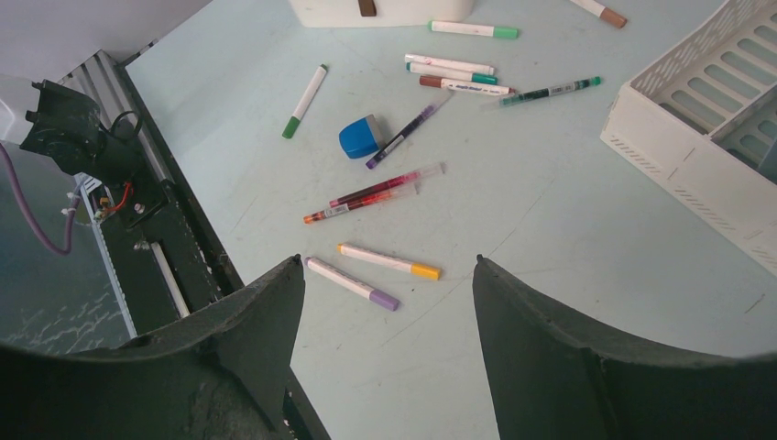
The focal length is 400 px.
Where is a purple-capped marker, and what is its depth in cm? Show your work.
Pixel: (376, 295)
Edges: (304, 260), (398, 307)
Size in the image = √((398 - 304)² + (307 - 260)²) = 105 px
Real size ≈ 12.3 cm
Distance from the camera = focal length · real size / size in the image = 400 · 12.3 / 105 = 46.9 cm
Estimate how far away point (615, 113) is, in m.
0.389
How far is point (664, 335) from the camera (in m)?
0.357
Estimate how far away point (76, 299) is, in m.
0.532
